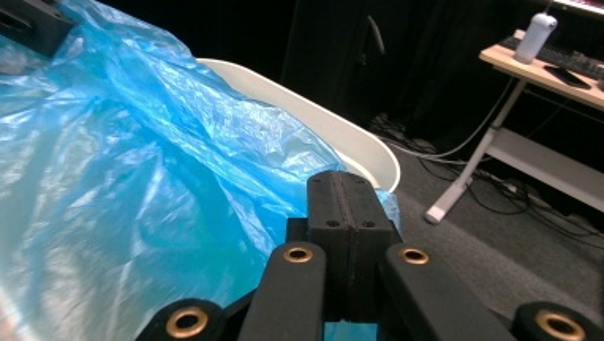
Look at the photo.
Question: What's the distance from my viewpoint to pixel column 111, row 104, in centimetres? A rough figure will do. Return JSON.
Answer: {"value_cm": 18}

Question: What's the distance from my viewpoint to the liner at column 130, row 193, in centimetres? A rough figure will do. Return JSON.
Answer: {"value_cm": 16}

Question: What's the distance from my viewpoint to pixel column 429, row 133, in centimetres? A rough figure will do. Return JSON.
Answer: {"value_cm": 202}

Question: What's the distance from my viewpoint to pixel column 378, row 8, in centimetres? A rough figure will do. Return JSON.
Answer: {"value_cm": 138}

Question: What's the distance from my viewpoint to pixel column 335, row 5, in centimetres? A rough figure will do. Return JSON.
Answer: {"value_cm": 133}

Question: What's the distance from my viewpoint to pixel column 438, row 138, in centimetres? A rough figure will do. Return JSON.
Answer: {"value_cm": 199}

